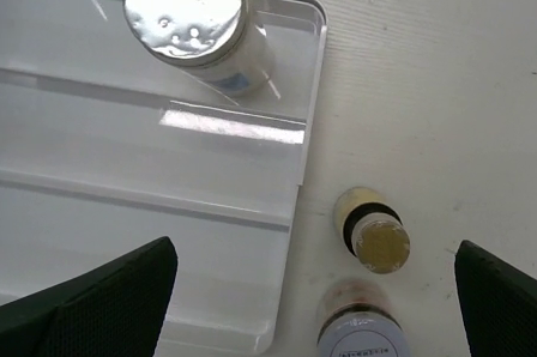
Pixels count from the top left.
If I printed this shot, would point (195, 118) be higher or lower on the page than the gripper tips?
higher
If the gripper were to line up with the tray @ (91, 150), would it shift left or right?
left
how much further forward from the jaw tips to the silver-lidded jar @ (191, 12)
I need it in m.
0.125 metres
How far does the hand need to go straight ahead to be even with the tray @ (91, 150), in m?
0.181 metres
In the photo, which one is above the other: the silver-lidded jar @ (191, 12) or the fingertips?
the silver-lidded jar @ (191, 12)
